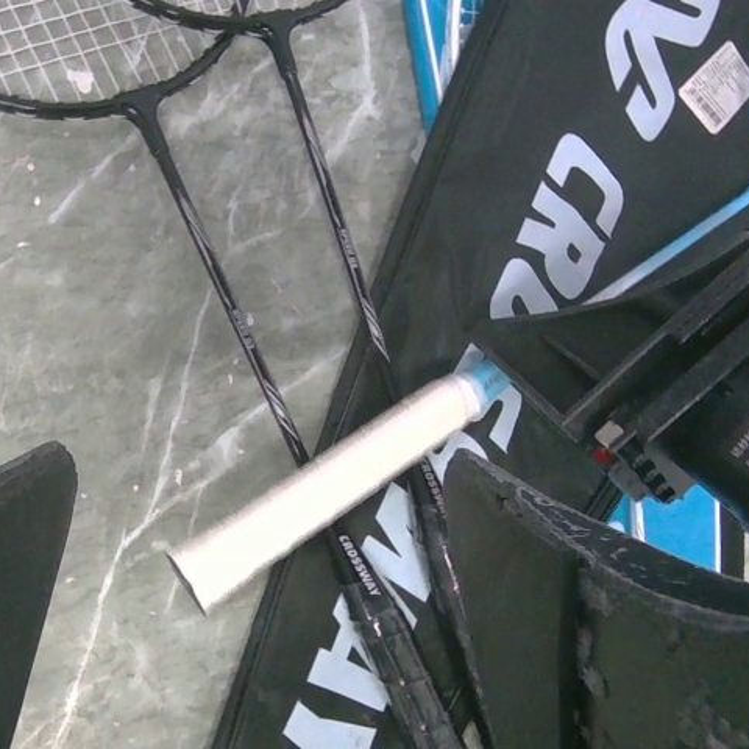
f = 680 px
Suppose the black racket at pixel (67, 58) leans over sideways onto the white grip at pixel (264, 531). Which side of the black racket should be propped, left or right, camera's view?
Right

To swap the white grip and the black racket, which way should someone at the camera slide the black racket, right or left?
Right

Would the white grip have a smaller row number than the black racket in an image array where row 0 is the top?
No

